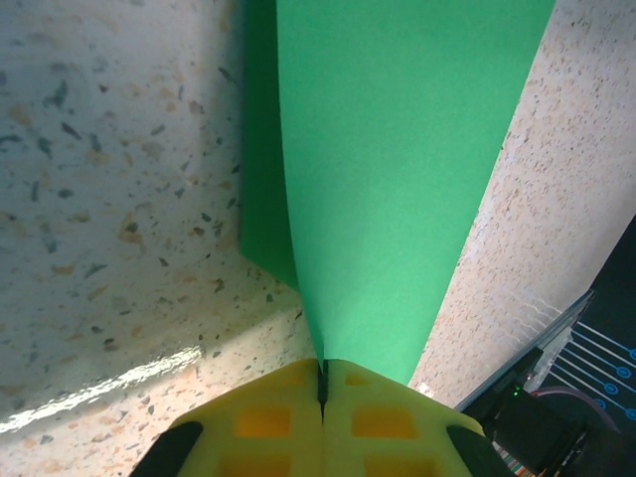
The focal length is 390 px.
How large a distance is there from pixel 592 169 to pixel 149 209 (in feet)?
0.928

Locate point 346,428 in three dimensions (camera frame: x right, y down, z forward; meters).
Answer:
(0.004, 0.030, 0.060)

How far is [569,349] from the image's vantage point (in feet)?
2.105

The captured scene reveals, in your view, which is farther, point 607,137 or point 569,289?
point 569,289

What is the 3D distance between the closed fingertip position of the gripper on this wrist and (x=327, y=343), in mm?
18

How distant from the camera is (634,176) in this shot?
0.363 metres

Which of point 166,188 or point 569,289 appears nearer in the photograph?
point 166,188

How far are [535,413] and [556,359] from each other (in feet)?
1.151

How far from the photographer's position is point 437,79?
95 millimetres

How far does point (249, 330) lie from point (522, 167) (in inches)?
5.54

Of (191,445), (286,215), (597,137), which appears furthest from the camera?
(597,137)

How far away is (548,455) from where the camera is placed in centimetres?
35.3

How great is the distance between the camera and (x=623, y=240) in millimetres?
565

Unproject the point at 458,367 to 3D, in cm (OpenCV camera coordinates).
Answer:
(9.7, 8.9, 26.6)

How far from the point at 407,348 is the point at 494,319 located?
13.6cm

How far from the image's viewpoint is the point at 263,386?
75mm

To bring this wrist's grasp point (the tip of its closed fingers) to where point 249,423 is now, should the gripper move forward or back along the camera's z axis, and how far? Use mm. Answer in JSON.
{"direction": "back", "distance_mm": 24}

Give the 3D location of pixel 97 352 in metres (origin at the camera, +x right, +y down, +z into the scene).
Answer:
(-0.043, 0.022, 0.075)

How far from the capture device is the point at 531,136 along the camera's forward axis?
0.161m

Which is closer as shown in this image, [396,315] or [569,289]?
[396,315]

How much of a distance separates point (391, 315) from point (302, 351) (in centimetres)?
3.4

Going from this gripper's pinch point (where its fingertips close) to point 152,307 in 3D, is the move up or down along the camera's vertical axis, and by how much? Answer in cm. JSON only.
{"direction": "up", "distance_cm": 2.0}

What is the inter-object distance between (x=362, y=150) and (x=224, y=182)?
0.032m

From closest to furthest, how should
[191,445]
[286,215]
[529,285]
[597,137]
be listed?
[191,445]
[286,215]
[597,137]
[529,285]

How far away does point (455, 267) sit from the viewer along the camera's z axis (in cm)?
17.6

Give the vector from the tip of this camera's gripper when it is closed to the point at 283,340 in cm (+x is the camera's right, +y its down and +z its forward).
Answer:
(-1.1, -0.4, 2.1)

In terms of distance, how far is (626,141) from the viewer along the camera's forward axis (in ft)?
0.913
